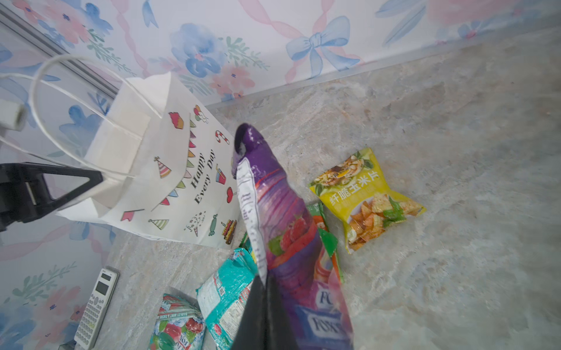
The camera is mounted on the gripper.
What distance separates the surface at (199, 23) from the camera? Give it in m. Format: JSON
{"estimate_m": 0.456}
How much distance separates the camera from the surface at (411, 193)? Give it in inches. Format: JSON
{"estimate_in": 12.9}
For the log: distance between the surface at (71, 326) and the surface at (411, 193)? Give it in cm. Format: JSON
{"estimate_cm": 95.2}
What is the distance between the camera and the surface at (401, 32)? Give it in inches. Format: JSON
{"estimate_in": 16.1}
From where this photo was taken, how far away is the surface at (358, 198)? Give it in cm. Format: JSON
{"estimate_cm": 31.9}
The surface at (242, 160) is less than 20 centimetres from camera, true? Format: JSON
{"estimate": true}
